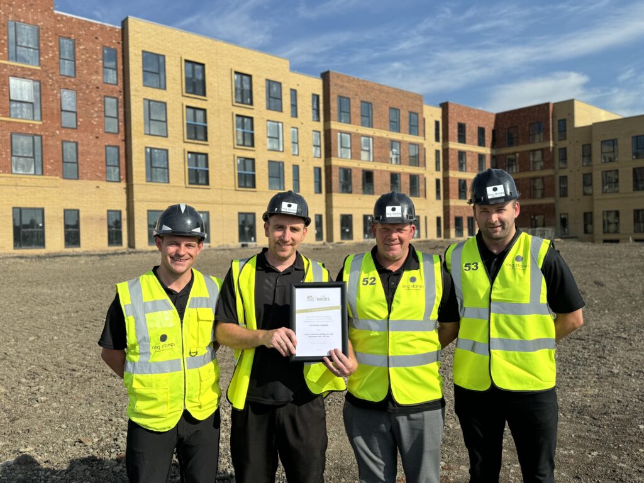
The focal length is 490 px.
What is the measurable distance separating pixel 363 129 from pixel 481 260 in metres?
43.0

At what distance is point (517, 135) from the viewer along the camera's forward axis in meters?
55.4

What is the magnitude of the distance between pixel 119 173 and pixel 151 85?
631cm

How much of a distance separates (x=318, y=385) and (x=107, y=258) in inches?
955

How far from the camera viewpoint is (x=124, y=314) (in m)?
3.21

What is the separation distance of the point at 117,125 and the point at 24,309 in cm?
2192

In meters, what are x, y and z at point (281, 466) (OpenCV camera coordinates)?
(-0.41, 2.25, 4.93)

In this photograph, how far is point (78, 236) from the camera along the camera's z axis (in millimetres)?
30312

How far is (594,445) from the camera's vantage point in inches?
198

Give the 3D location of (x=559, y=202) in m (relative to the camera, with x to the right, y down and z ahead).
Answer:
(25.25, -4.11, 52.50)

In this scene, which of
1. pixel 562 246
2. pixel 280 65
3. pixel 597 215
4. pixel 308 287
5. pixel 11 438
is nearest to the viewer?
pixel 308 287

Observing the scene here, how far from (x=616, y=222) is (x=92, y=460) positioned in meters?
52.2

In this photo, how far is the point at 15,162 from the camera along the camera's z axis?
2831 cm

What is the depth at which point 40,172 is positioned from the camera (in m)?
29.1

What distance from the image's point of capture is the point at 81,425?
5730mm

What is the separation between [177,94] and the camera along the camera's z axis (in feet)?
111

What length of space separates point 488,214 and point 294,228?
140 centimetres

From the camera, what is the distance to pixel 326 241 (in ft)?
142

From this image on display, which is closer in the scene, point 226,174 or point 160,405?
point 160,405

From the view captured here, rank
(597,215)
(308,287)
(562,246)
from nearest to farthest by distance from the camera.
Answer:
(308,287)
(562,246)
(597,215)

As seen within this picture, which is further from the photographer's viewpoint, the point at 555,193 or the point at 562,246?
the point at 555,193

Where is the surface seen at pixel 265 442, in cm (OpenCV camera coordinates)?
(-38, 135, 331)
